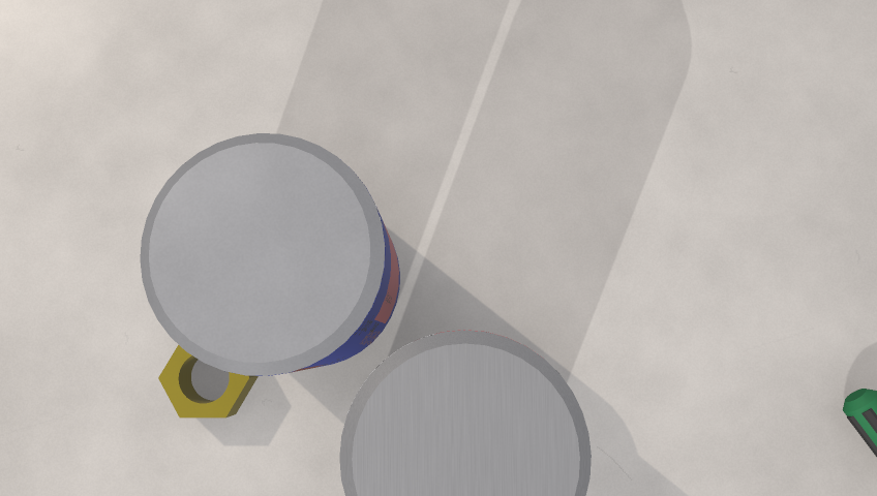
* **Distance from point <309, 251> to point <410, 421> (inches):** 2.3 inches
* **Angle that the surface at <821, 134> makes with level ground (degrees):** 0°
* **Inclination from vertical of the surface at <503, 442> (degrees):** 90°
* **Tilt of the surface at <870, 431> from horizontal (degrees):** 53°
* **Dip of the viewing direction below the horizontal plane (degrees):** 83°
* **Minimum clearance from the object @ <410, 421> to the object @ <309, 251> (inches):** 0.5 inches
